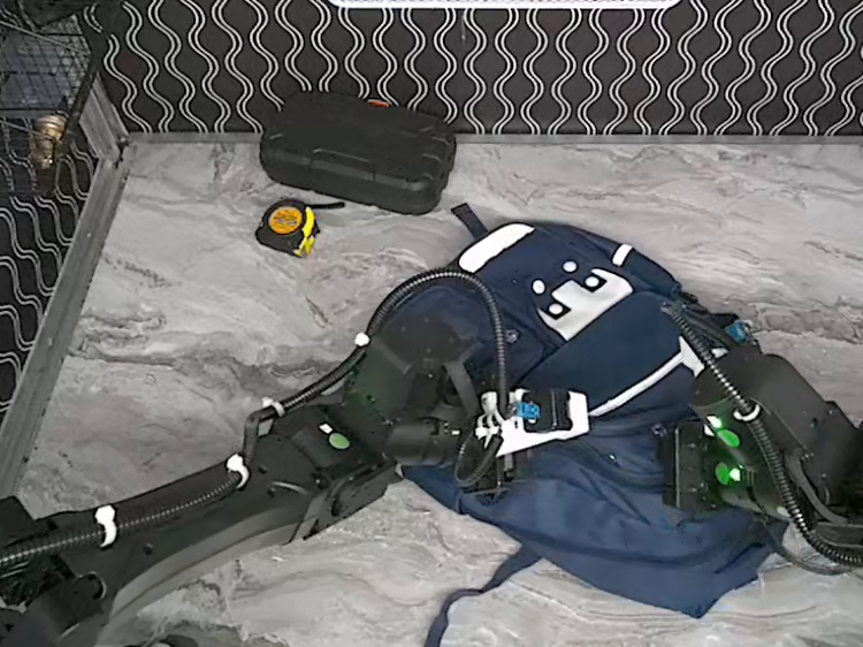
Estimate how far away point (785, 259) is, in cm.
110.2
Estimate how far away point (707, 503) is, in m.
0.642
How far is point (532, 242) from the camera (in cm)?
102.5
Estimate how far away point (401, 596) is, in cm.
84.2
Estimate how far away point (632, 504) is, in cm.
75.3
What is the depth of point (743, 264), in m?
1.088
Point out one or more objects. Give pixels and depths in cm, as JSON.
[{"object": "yellow black tape measure", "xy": [292, 227], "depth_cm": 108.9}, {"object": "black zippered case", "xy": [398, 155], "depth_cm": 112.6}]
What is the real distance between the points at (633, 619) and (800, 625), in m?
0.159
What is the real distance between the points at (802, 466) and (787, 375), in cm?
5.5
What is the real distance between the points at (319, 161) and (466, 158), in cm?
20.9
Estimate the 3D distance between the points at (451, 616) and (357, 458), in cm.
30.6
